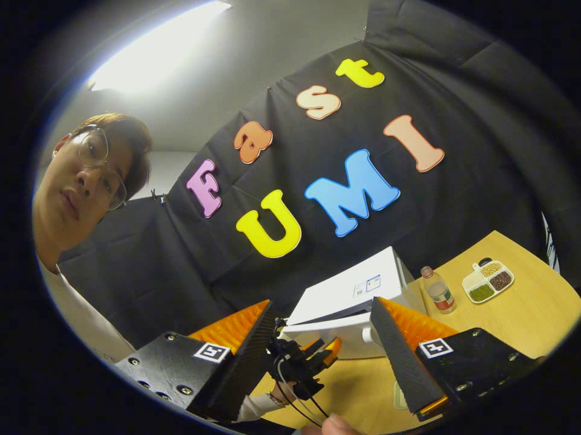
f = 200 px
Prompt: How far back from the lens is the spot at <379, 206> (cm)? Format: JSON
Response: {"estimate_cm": 72.2}

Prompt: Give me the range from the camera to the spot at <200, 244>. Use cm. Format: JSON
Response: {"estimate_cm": 112.8}

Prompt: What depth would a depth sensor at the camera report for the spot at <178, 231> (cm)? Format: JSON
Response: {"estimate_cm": 120.6}

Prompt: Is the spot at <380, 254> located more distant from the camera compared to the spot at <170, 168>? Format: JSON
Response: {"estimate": false}

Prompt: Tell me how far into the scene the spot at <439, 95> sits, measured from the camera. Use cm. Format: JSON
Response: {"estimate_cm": 50.1}

